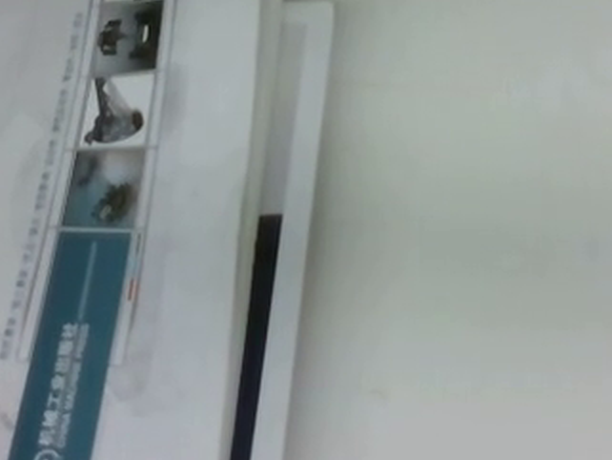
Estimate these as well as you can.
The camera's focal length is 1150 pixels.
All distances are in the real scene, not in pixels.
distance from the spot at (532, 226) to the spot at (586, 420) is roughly 6.4 centimetres
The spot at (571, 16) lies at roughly 40.2 centimetres from the camera.
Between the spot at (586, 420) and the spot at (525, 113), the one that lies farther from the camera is the spot at (525, 113).
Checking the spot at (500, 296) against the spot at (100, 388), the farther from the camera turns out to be the spot at (500, 296).
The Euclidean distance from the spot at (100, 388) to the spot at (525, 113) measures 17.1 centimetres.
